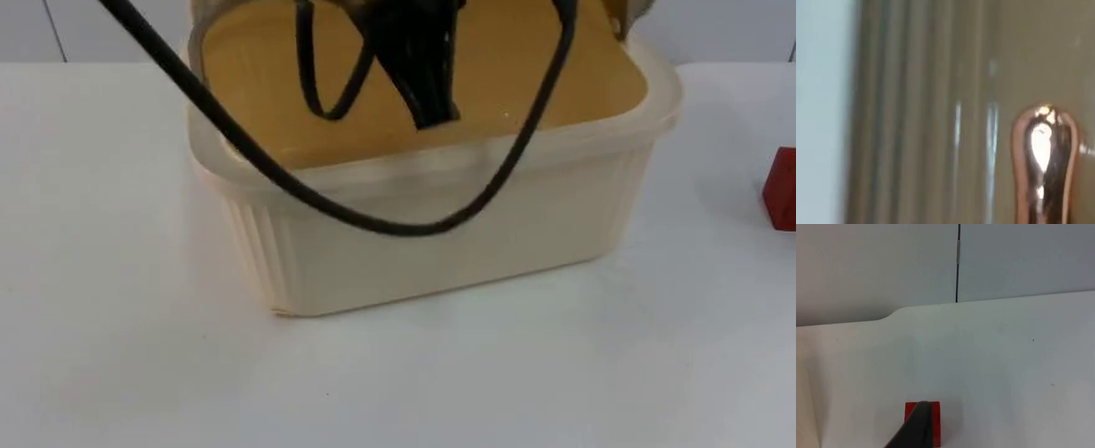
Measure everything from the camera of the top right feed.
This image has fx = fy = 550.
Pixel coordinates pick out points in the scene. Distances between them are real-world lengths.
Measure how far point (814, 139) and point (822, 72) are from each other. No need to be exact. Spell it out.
five centimetres
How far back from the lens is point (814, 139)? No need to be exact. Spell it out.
forty-three centimetres
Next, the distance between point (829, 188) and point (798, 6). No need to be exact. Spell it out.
fifteen centimetres
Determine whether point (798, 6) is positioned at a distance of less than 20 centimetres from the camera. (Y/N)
N
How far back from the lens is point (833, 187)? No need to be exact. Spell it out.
forty-five centimetres
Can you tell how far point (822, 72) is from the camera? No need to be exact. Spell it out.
forty-two centimetres
